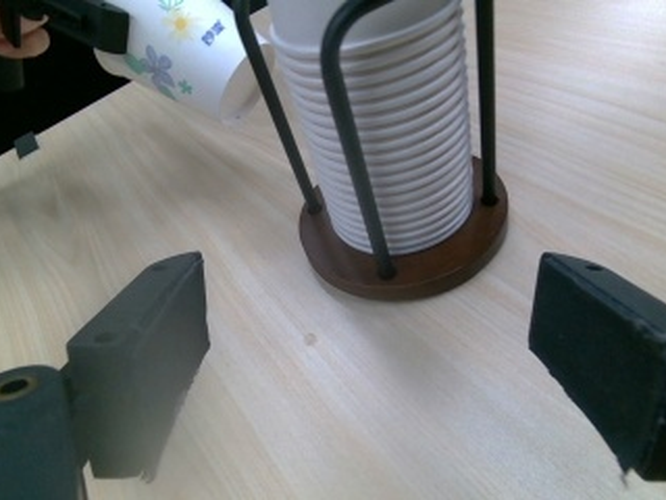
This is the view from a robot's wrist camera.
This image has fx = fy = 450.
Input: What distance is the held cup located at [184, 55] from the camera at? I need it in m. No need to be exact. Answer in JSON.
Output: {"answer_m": 0.23}
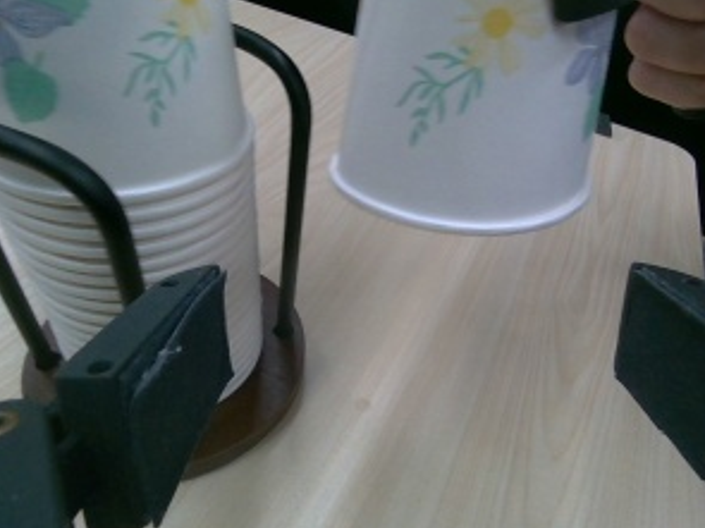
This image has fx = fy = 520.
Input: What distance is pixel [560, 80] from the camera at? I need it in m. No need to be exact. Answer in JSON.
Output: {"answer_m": 0.11}
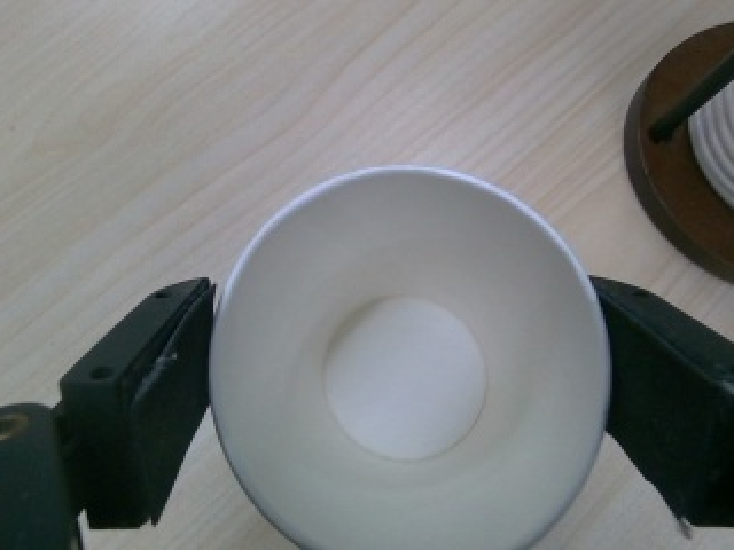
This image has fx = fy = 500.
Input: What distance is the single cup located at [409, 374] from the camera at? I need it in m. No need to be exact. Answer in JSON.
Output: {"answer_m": 0.11}
